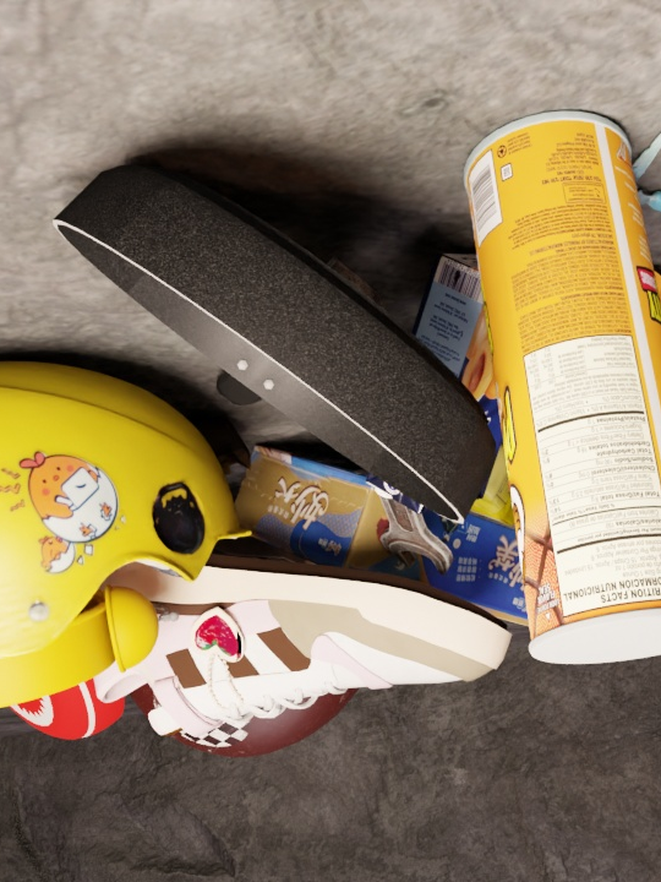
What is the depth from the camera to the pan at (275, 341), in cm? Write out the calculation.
Opposite edges: (96, 179), (486, 483)
Physical size across the line of sight ≈ 23.8 cm
Size in the image = √((486 − 96)² + (483 − 179)²) = 494 px
Focal length ≈ 1120 px
Distance = focal length × physical size / size in the image = 1120 × 23.8 / 494 = 54.0 cm
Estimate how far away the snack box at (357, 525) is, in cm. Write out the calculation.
Opposite edges: (246, 471), (519, 554)
Physical size across the line of sight ≈ 21.7 cm
Size in the image = √((519 − 246)² + (554 − 471)²) = 285 px
Distance = focal length × physical size / size in the image = 1120 × 21.7 / 285 = 85.3 cm
